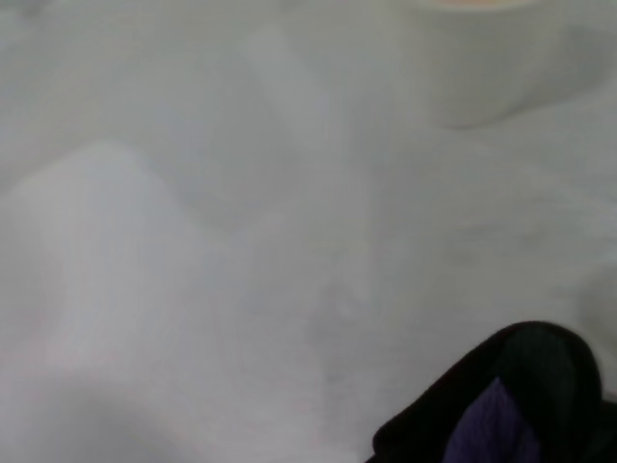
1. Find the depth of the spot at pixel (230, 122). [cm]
27.8cm, roughly.
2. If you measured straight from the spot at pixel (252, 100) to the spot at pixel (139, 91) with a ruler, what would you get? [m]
My estimate is 0.062m.
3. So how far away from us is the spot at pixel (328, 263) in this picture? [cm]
Estimated at 24.9cm.
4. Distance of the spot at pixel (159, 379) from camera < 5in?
no
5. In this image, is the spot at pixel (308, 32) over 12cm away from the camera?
yes
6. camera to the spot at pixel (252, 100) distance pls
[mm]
Approximately 278mm.
